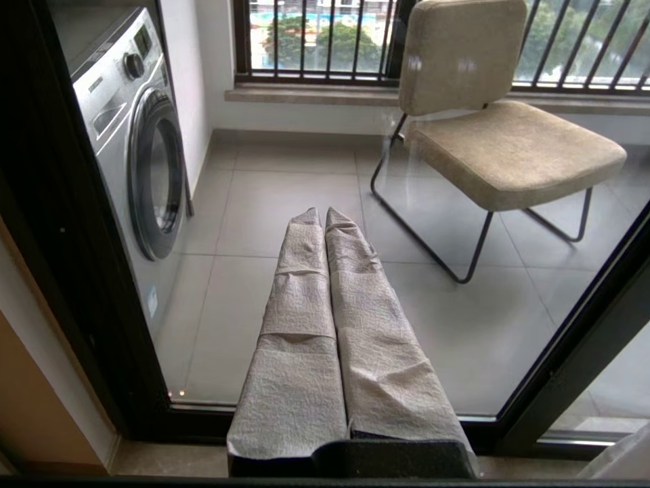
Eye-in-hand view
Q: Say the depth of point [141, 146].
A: About 1.06 m from the camera.
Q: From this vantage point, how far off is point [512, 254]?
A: The camera is 1.77 m from point [512, 254].
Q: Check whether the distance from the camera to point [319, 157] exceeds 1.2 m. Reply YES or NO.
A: YES
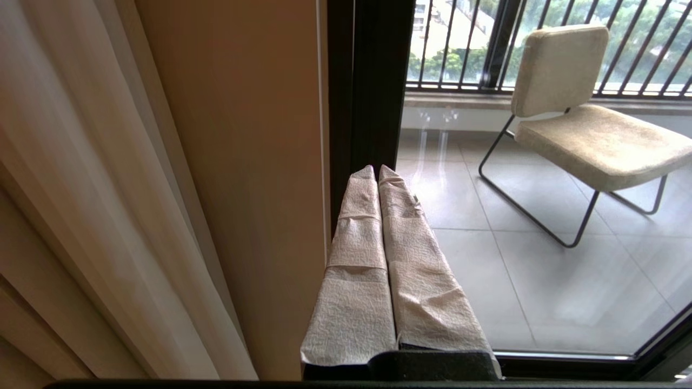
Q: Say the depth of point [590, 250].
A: About 1.61 m from the camera.
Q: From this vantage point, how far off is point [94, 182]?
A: The camera is 0.33 m from point [94, 182].
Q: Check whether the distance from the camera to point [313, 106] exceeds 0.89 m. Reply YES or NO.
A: NO
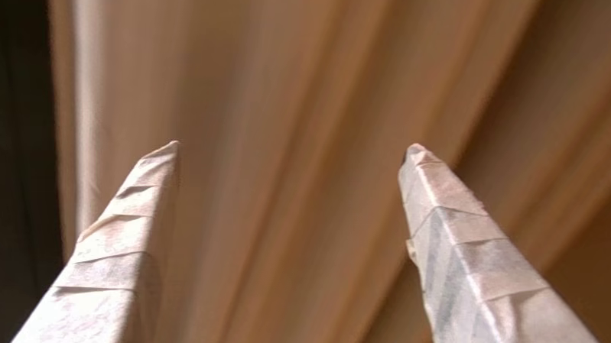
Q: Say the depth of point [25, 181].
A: About 0.51 m from the camera.
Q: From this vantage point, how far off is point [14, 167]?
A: The camera is 0.50 m from point [14, 167].
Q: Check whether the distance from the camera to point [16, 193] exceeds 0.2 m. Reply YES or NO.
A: YES
